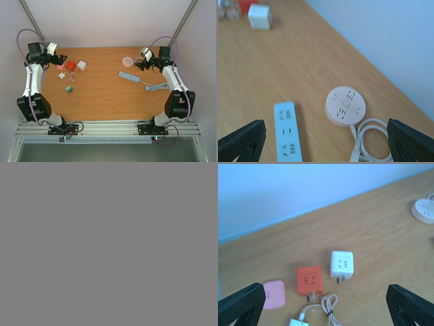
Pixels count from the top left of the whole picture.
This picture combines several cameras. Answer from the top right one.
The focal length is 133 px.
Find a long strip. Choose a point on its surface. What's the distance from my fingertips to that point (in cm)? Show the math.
Where the fingertips would meet: pixel (325, 127), depth: about 9.5 cm
Long strip: pixel (287, 132), depth: about 27.3 cm
Forward = object depth - fingertip depth = 27.3 - 9.5 = 17.8 cm
Right of the fingertips: about -7.8 cm
Down from the fingertips: about 7.4 cm
Total distance = sqrt(forward^2 + right^2 + down^2) = sqrt(17.8^2 + (-7.8)^2 + 7.4^2) = 20.8 cm
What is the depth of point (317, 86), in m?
0.376
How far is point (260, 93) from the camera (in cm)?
33.4
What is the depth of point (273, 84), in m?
0.353
